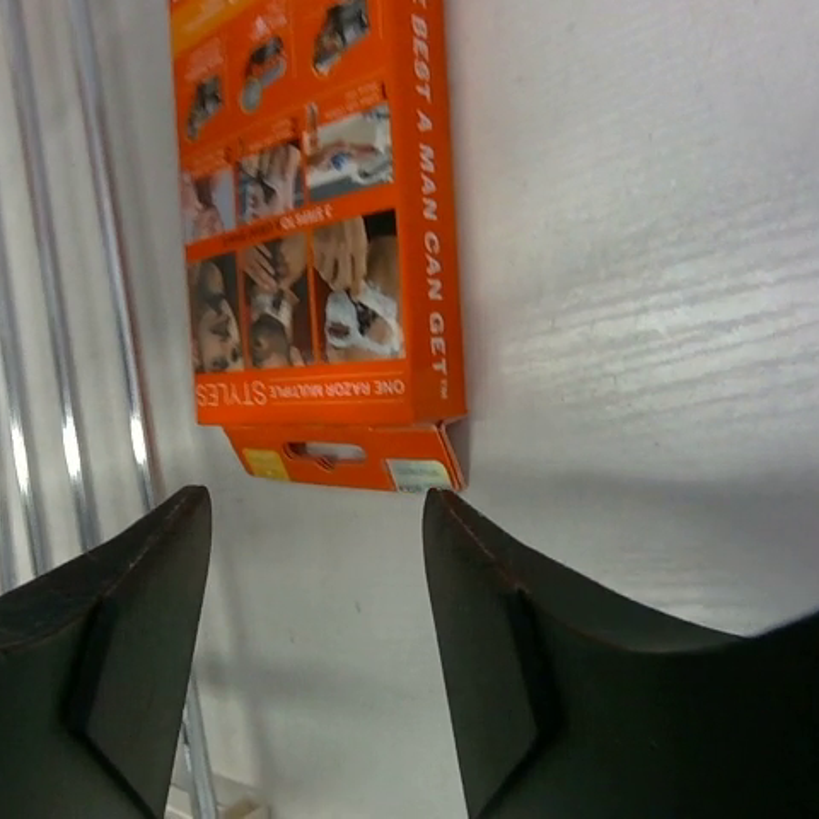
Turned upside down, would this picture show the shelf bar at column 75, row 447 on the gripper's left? No.
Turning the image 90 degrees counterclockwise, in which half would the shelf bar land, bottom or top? Bottom.
